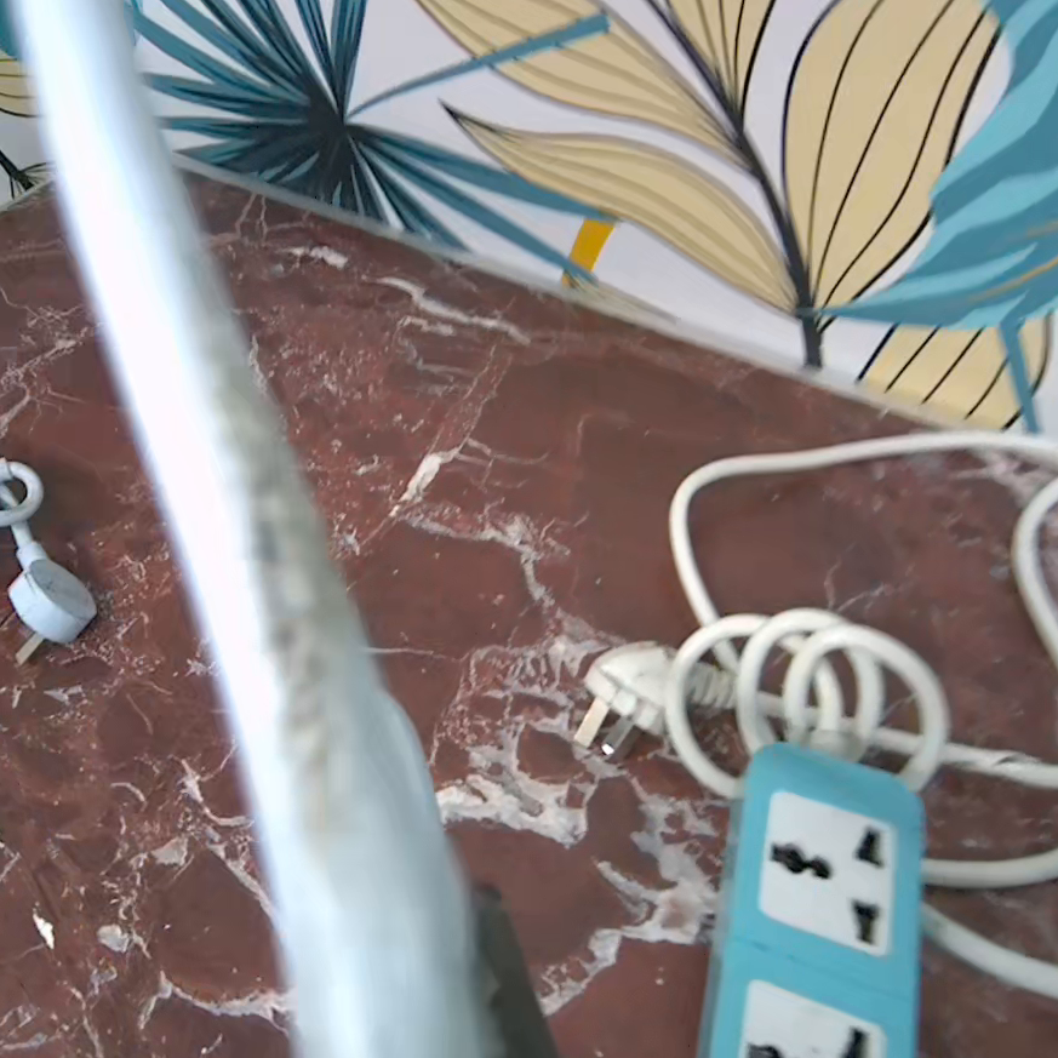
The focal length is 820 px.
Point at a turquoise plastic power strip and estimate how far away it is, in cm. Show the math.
Position in the image: (811, 1014)
Opposite edges: (711, 970), (919, 980)
Apparent size = sqrt((919 - 711)**2 + (980 - 970)**2) = 208 px
True size ~ 5.5 cm
Depth = focal length * true size / apparent size = 820 * 5.5 / 208 = 21.7 cm
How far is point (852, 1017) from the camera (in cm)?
22.3
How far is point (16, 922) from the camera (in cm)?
30.4
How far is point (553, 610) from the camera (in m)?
0.369
